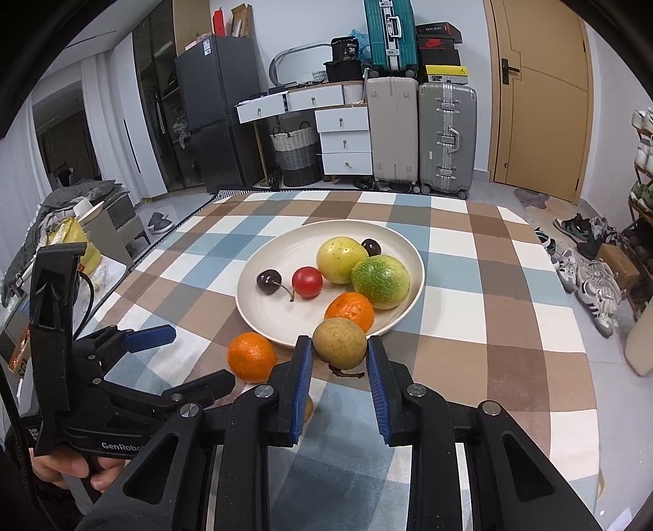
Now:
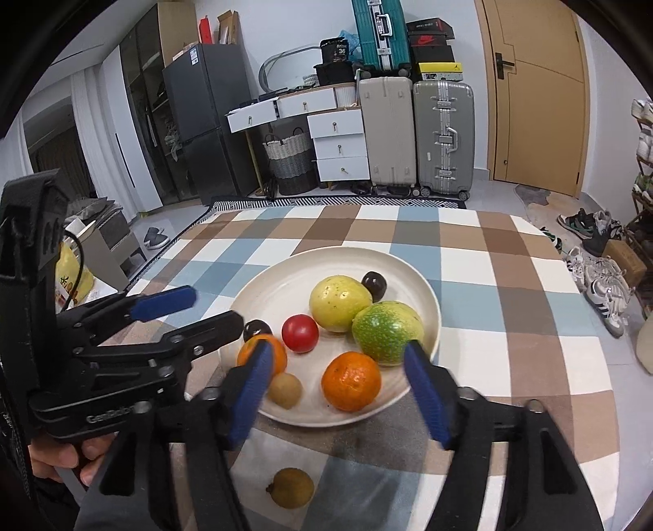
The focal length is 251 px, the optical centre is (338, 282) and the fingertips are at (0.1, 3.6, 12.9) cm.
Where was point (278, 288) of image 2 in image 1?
[287, 252]
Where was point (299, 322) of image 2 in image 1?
[307, 272]
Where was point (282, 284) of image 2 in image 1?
[291, 249]
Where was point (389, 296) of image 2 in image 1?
[383, 255]
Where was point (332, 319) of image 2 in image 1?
[335, 268]
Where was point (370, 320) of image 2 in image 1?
[366, 266]
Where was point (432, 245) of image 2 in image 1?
[423, 225]
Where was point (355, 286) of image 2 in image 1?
[356, 245]
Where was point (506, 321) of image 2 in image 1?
[484, 286]
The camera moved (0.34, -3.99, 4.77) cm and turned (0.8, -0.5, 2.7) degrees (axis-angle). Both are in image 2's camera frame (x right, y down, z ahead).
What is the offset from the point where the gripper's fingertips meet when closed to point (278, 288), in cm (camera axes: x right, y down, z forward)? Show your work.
Match in image 1: (287, 252)
Lens distortion: small
With the camera's turn undone = (287, 252) rotated by (-0.8, 0.5, -2.7) degrees = (288, 258)
Disparity in y = 258 - 288 = -30 px
Pixels from centre = 258 - 282 = -24 px
Depth = (focal length * move down - pixels from centre * move ahead) / disparity = (251 * (-3.99) - (-24) * 4.77) / (-30) = (-1001.49 - (-114.48)) / (-30) = -887.01 / (-30) = 29.6 cm
Right of the camera: about -7.3 cm
Down from the camera: about 0.7 cm
From the fingertips = (right, down, depth) - fingertips = (-7.3, 0.7, 29.6) - (0.1, 3.6, 12.9) = (-7.4, -2.9, 16.7) cm
Is that point where the fingertips would close? no
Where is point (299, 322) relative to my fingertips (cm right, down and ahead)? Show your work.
Match in image 1: (307, 272)
Lens distortion: small
With the camera's turn undone = (307, 272) rotated by (-0.8, 0.5, -2.7) degrees = (309, 277)
Disparity in y = 277 - 322 = -45 px
Pixels from centre = 277 - 282 = -5 px
Depth = (focal length * move down - pixels from centre * move ahead) / disparity = (251 * (-3.99) - (-5) * 4.77) / (-45) = (-1001.49 - (-23.85)) / (-45) = -977.64 / (-45) = 21.7 cm
Right of the camera = (x - centre x) * depth / focal length = (299 - 338) * 21.7 / 251 = -3.4 cm
Down from the camera = (y - centre y) * depth / focal length = (322 - 282) * 21.7 / 251 = 3.5 cm
From the fingertips = (right, down, depth) - fingertips = (-3.4, 3.5, 21.7) - (0.1, 3.6, 12.9) = (-3.5, -0.1, 8.8) cm
Is that point where the fingertips would close? no
